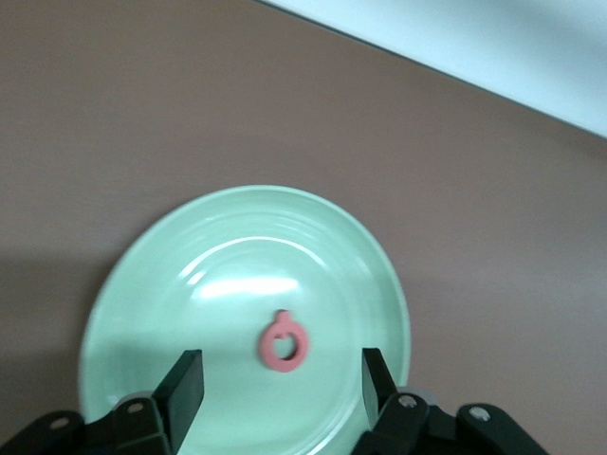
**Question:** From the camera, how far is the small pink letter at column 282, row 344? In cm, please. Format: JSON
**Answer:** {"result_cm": 23.2}

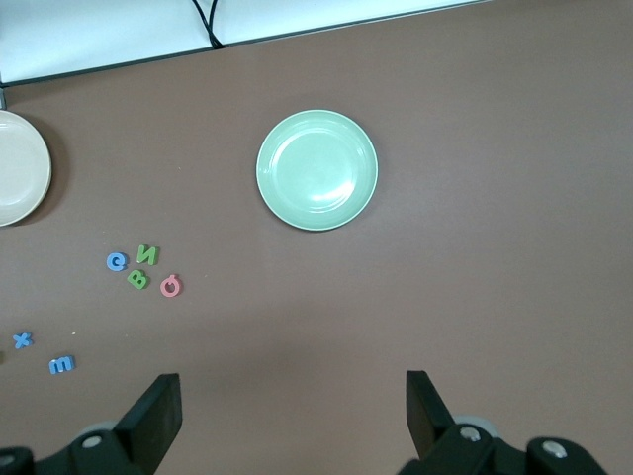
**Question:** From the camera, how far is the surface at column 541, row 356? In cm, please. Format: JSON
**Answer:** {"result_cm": 62.2}

